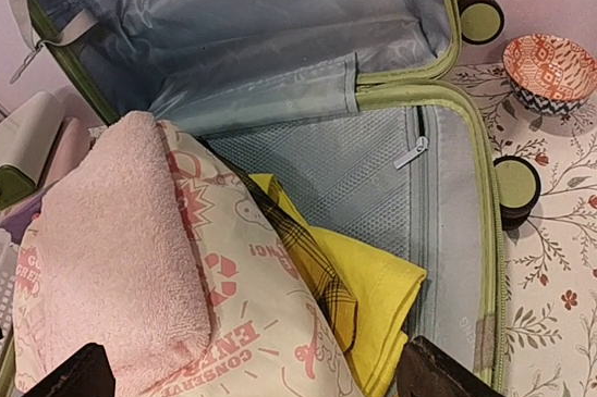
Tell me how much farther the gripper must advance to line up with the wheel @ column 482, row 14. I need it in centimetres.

about 26.7 centimeters

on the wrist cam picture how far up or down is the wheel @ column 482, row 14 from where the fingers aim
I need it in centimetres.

up 10.6 centimeters

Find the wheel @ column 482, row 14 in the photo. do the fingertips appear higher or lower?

lower

